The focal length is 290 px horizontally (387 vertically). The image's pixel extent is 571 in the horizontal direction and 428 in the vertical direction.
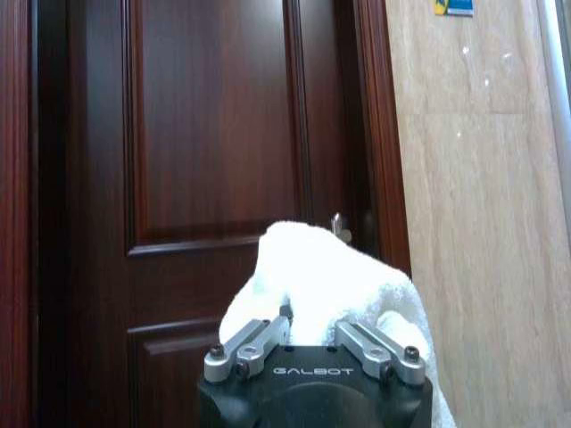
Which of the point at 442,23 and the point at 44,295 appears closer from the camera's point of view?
the point at 44,295

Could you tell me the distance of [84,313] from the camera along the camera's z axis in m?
0.660

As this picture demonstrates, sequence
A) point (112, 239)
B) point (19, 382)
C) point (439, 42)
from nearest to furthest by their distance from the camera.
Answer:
point (19, 382) < point (112, 239) < point (439, 42)

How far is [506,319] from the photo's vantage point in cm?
73.3

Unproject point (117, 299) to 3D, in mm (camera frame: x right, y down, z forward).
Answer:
(-401, 146, 683)

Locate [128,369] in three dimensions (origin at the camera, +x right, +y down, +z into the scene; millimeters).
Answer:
(-372, 267, 675)

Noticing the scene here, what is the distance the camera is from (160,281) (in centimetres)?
70.3

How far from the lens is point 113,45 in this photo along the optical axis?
727mm

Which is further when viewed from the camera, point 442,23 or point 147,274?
point 442,23

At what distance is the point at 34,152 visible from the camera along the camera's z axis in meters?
0.567

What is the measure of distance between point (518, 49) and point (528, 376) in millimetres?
663

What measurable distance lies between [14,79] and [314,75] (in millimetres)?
656

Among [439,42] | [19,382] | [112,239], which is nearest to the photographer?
[19,382]

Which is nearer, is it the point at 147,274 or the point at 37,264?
the point at 37,264

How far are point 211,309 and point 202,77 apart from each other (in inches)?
17.63

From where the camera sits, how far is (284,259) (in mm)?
222

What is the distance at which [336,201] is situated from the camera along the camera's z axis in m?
0.788

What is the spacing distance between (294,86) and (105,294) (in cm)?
61.1

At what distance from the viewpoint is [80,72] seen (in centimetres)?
70.5

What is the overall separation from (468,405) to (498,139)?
1.703ft

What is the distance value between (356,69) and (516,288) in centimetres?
59.2

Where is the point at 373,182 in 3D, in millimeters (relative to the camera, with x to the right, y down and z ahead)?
(207, -63, 711)

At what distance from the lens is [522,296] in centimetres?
74.7
